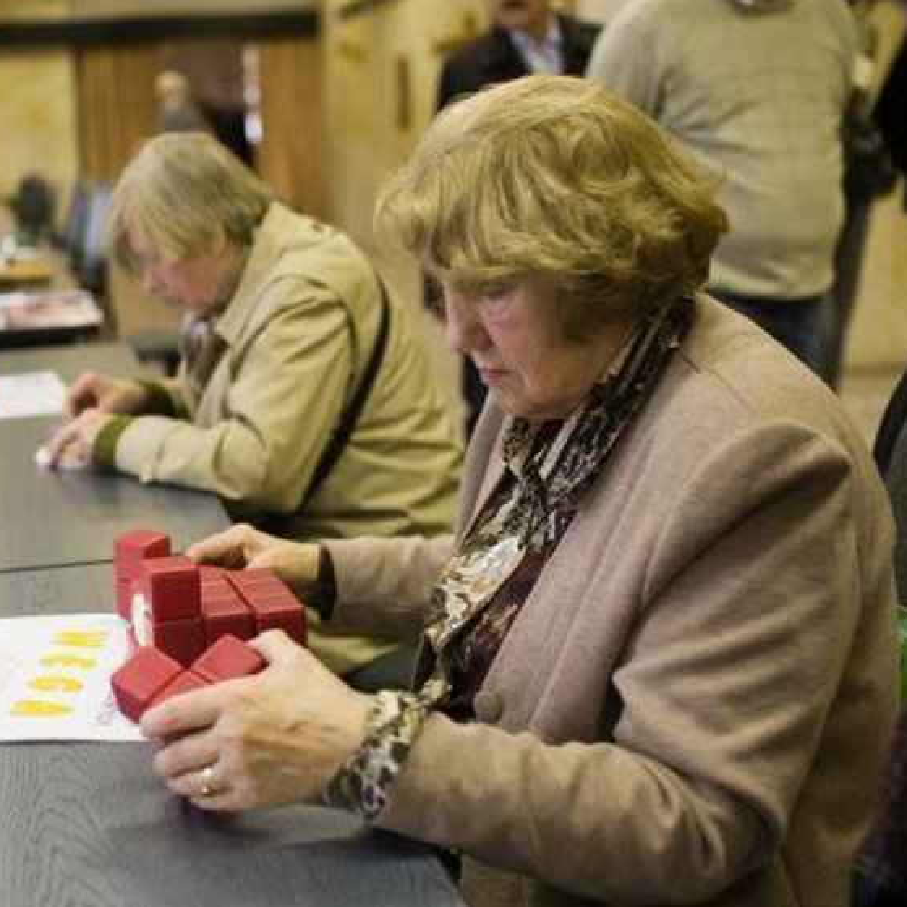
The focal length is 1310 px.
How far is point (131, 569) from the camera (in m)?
1.36
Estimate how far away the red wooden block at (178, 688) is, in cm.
107.1
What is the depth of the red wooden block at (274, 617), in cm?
117.2
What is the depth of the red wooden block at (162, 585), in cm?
117.5
